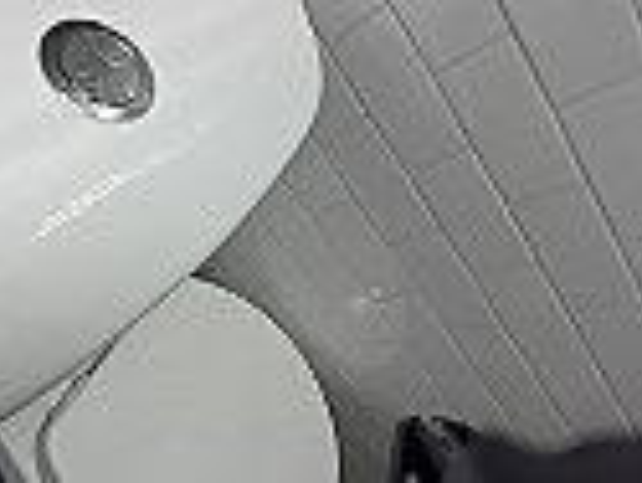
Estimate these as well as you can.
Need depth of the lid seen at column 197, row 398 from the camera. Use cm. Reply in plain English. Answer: Looks like 62.6cm.
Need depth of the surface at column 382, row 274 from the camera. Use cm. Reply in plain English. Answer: Looks like 61.3cm.
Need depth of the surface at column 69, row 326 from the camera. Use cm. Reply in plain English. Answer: Looks like 20.8cm.
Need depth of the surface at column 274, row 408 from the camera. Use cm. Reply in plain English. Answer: Looks like 71.0cm.
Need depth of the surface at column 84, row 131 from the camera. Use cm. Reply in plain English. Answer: Looks like 22.9cm.
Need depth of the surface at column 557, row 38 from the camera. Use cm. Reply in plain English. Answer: Looks like 35.9cm.
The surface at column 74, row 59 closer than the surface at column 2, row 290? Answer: No
